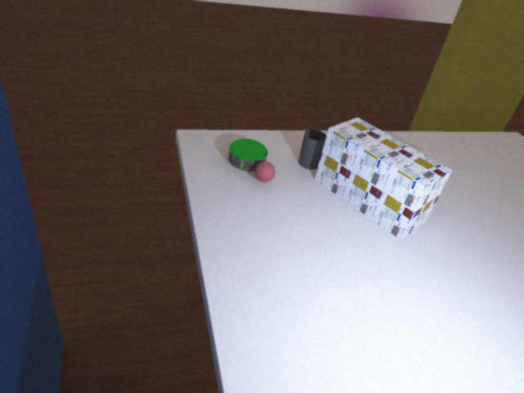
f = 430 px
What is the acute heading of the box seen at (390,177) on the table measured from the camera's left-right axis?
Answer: 47 deg
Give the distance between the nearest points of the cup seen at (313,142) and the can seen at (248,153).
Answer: 8 cm
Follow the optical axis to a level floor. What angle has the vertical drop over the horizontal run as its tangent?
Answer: 38 deg
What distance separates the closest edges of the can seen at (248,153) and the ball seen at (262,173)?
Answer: 1 cm
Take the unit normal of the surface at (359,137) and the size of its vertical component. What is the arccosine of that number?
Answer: 0 deg
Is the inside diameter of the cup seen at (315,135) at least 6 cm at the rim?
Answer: no
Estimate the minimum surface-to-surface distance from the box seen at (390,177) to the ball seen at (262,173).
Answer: 9 cm
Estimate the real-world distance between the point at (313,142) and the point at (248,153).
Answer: 14 cm
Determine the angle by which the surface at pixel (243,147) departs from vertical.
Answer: 90 deg
